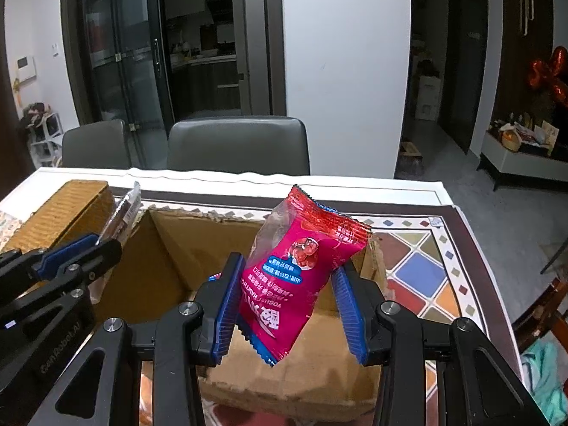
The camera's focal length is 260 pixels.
Width across the pink hawthorn snack packet, please. A rough figure will do.

4 centimetres

Which is further off, the cardboard box or the pink hawthorn snack packet?

the cardboard box

